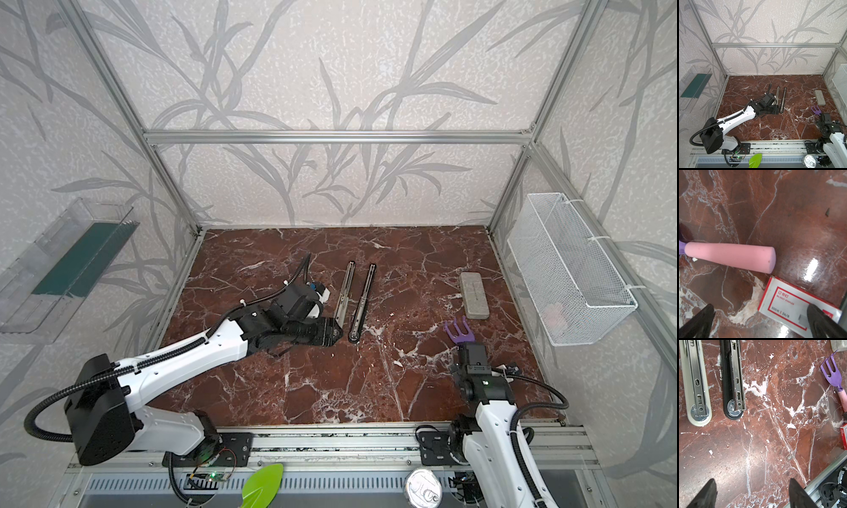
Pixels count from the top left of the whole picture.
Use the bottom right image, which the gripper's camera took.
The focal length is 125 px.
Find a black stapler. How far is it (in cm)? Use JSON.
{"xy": [730, 368], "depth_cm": 21.1}
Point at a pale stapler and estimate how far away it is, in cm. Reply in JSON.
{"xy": [694, 368], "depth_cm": 18.2}
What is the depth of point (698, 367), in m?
0.185
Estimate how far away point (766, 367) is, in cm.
27.1
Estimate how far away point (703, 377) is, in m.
0.199
